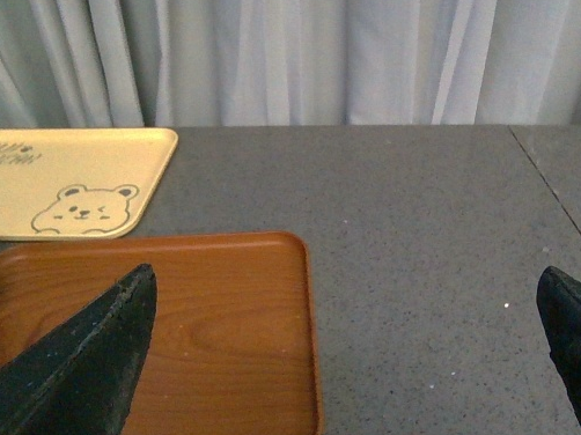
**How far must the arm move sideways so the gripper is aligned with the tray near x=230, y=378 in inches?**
2.6 left

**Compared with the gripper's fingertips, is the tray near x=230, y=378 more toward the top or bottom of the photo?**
bottom

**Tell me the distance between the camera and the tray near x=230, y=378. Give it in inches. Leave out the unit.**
13.5

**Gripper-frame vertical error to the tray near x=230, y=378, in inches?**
9.2 down

